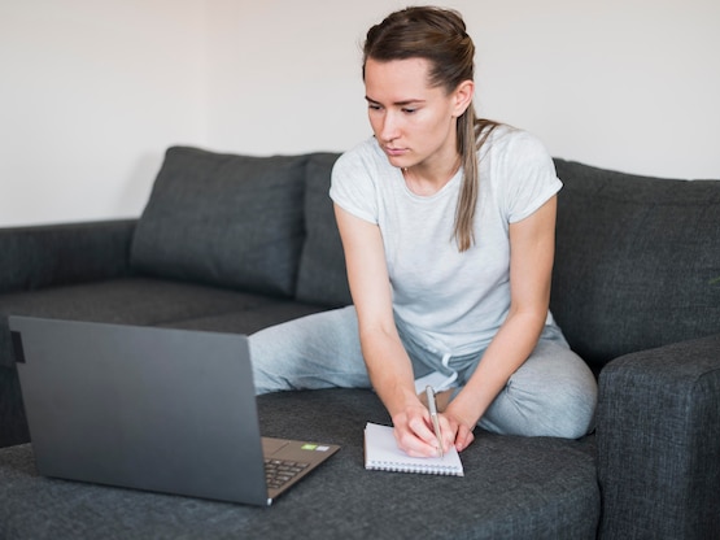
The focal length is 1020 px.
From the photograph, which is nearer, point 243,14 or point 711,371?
point 711,371

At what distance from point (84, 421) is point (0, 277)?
1.66 m

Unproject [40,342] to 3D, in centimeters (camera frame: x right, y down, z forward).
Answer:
(-43, 10, 139)

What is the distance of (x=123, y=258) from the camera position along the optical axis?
333 centimetres

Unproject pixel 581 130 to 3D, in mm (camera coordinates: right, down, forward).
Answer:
(583, -367, 2697)

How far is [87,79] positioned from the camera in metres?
3.72

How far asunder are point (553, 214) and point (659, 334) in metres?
0.35

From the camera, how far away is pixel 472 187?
6.24 ft

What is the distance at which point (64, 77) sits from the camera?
365 cm

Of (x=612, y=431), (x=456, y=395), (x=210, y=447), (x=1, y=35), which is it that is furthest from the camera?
(x=1, y=35)

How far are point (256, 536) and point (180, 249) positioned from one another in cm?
193

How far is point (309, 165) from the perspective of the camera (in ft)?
9.65

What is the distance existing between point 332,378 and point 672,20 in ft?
4.02

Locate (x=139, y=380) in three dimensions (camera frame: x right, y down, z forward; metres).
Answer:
(-0.29, 0.15, 1.36)

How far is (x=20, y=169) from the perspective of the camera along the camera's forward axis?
3575 mm

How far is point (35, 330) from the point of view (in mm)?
1381

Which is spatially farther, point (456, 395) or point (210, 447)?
point (456, 395)

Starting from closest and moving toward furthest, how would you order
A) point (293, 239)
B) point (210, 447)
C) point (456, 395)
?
1. point (210, 447)
2. point (456, 395)
3. point (293, 239)

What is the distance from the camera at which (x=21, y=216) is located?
3.60 metres

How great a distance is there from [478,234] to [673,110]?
867mm

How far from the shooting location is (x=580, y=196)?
7.38 feet

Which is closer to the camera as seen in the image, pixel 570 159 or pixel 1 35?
pixel 570 159

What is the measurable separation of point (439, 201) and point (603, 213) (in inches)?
17.5
